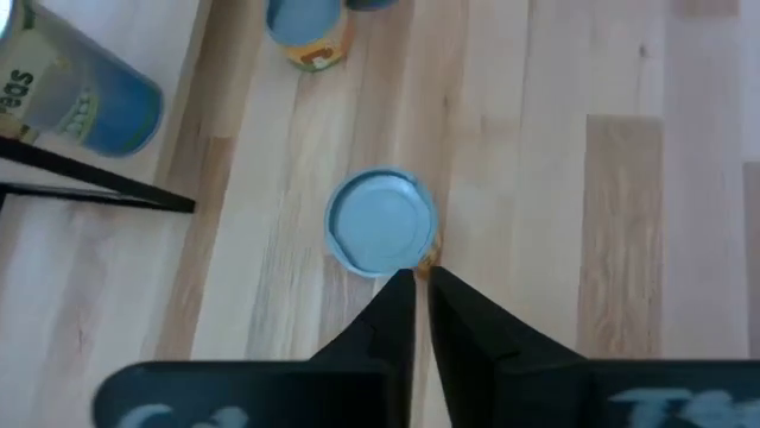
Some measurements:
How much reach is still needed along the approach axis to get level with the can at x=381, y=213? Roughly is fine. 12 centimeters.
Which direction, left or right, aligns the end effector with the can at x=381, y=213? Left.
